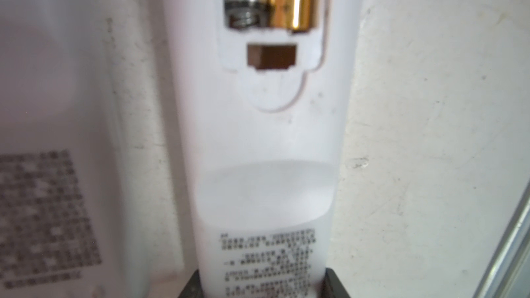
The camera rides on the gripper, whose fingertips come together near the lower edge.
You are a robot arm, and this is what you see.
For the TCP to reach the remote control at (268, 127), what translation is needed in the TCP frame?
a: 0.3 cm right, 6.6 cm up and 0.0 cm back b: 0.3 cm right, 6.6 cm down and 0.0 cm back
a

